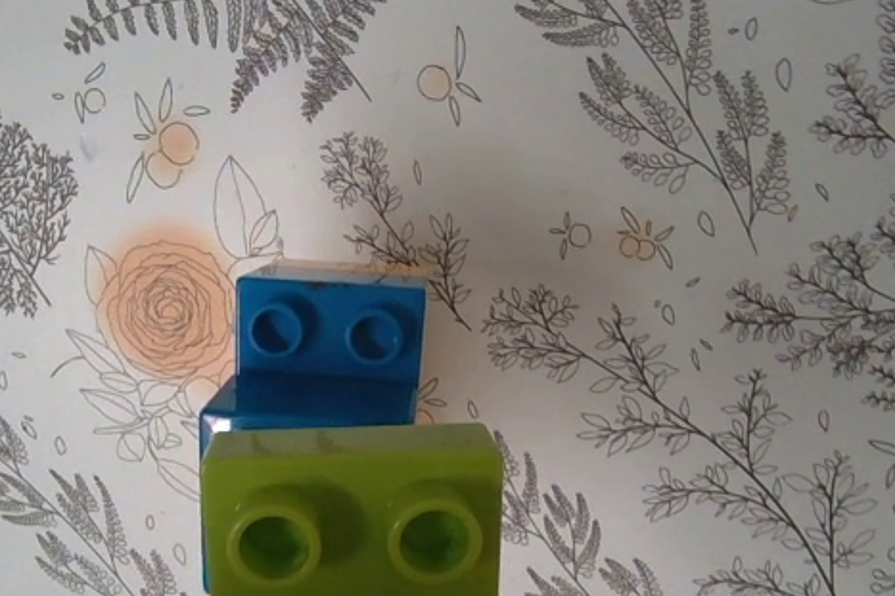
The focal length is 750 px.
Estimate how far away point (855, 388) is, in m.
0.191
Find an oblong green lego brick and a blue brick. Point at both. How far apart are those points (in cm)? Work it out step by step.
Oblong green lego brick: at (349, 573), depth ≈ 8.1 cm
Blue brick: at (332, 345), depth ≈ 12.8 cm
Difference in the image plane ≈ 2.8 cm
Depth difference = 12.8 - 8.1 = 4.7 cm
Straight-line distance = √(difference in the image plane² + depth difference²) = √(2.8² + 4.7²) = 5.5 cm
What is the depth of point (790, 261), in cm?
18.5
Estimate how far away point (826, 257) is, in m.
0.183
